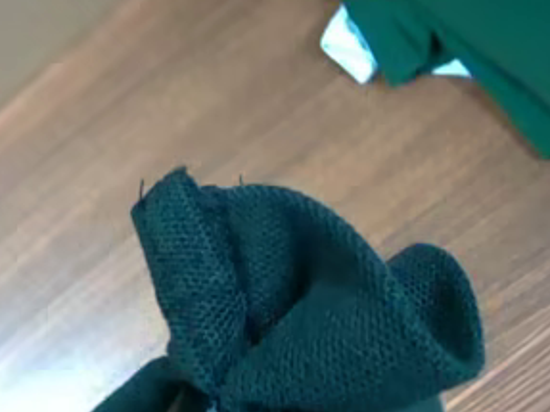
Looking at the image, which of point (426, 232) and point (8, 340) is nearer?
point (426, 232)

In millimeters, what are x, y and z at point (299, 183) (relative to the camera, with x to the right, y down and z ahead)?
(21, -20, 534)

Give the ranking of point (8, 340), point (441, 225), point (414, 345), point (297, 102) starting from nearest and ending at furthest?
1. point (414, 345)
2. point (441, 225)
3. point (297, 102)
4. point (8, 340)

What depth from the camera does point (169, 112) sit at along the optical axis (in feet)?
1.954

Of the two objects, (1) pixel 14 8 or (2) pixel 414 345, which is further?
(1) pixel 14 8

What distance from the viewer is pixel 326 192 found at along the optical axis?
523mm

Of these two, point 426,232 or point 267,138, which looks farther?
point 267,138

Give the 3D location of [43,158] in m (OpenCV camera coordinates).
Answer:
(-0.240, -0.050, 0.635)

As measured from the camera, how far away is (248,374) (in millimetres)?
81

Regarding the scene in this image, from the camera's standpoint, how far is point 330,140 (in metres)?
0.533

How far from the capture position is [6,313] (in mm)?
604

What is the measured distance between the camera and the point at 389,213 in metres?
0.501

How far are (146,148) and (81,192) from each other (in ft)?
0.263

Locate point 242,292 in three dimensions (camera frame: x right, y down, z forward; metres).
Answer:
(-0.004, 0.011, 0.083)

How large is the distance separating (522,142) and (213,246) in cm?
44.9

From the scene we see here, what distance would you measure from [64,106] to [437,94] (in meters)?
0.380

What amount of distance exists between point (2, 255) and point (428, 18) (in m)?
0.463

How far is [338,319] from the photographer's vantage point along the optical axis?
0.265ft

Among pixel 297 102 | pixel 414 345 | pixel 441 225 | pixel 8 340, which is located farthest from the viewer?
pixel 8 340

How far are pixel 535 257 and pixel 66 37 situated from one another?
0.503m

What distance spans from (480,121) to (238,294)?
0.451 metres

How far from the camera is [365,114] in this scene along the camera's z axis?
528 mm

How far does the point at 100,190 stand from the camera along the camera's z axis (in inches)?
23.63
